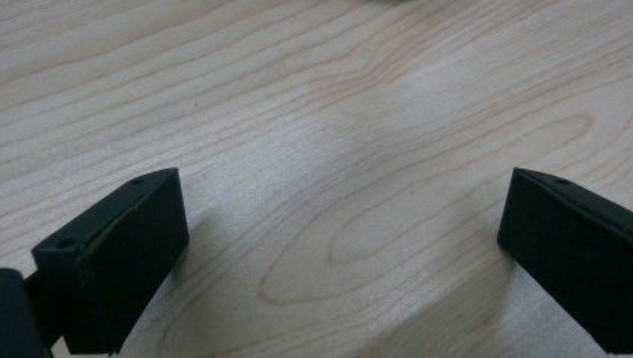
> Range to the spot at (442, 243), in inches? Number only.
3.7
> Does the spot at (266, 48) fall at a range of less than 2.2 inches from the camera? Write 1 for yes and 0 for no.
0
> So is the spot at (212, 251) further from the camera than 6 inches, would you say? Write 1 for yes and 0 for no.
0
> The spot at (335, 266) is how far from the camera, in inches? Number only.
3.6
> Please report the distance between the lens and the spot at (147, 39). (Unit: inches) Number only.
4.9
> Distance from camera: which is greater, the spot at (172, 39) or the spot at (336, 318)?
spot at (172, 39)
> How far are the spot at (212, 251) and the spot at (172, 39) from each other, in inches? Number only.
3.4
